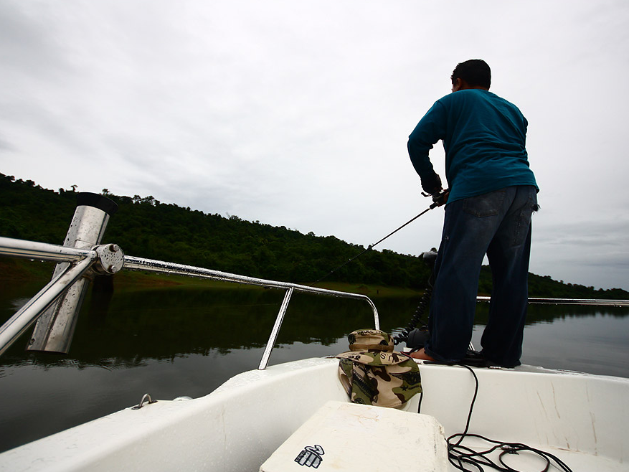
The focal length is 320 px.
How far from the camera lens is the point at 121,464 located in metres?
0.49

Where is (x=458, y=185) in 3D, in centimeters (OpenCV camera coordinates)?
(64, -23, 146)

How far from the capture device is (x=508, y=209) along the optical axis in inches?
56.0

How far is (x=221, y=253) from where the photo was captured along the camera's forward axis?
2708cm

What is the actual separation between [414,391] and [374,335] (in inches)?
10.9

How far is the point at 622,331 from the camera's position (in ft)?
75.2

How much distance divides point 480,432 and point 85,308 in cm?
1301

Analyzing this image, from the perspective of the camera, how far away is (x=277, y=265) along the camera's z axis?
27112mm

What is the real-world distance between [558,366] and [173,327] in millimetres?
10982

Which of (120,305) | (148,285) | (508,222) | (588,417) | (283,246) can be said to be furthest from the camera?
(283,246)

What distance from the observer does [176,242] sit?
89.1 feet

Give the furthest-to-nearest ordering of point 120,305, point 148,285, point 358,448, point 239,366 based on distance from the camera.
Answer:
1. point 148,285
2. point 120,305
3. point 239,366
4. point 358,448

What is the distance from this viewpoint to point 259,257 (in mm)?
27550

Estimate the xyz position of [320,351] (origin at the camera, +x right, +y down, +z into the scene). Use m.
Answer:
(0.14, 2.67, 7.39)

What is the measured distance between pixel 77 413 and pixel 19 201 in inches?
1060

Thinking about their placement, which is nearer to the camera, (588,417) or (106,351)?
(588,417)

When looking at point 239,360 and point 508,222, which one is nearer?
point 508,222

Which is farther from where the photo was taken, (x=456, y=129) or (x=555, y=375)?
(x=456, y=129)

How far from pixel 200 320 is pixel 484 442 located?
1046 centimetres

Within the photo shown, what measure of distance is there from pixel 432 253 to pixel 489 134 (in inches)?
31.8

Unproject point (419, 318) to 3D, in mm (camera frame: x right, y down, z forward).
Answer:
(667, 531, 2075)

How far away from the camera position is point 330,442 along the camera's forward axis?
0.64 meters

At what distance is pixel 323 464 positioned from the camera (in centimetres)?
56
